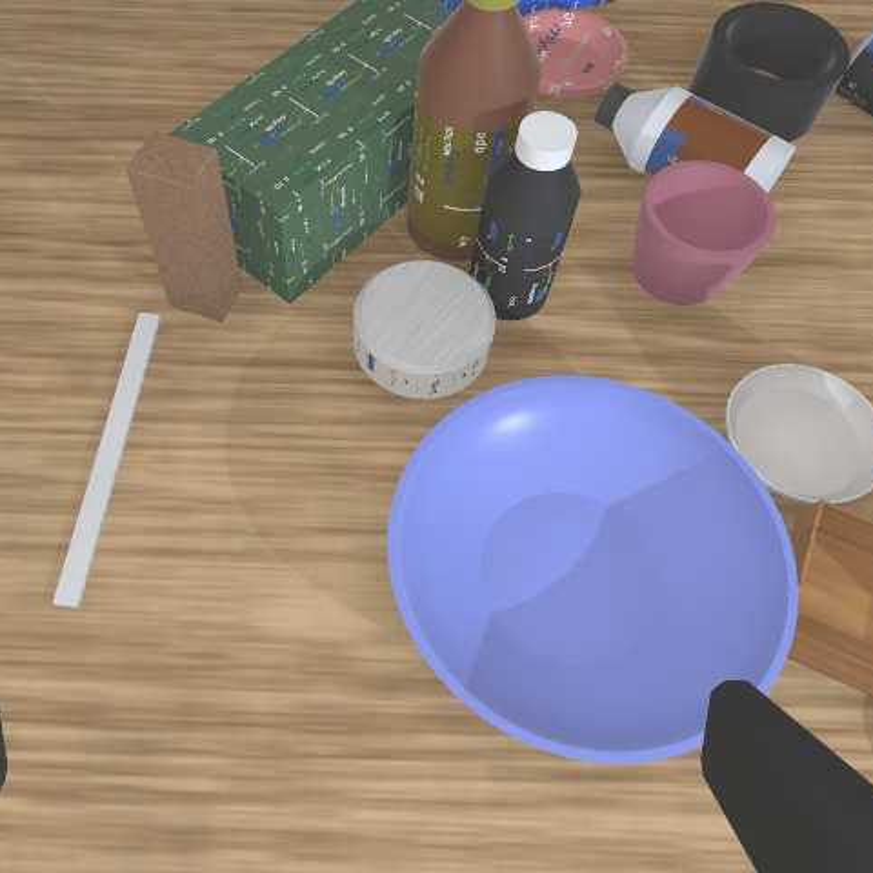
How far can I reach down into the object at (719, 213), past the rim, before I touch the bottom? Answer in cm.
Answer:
about 5.6 cm
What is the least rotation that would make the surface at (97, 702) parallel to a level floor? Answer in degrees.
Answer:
about 0 degrees
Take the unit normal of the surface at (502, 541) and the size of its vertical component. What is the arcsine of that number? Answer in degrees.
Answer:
about 90 degrees
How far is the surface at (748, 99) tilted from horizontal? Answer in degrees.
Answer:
about 90 degrees
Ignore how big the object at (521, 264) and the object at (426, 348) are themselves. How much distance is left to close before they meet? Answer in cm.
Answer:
about 0.5 cm
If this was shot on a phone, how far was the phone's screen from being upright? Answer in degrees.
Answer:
about 61 degrees
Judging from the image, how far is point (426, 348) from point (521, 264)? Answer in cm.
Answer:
about 7.5 cm
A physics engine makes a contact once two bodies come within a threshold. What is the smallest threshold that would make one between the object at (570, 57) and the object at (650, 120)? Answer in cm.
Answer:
about 2.1 cm
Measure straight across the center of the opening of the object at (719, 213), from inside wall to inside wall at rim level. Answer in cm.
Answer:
about 6.9 cm
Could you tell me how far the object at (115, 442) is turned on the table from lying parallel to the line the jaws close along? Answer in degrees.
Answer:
about 83 degrees
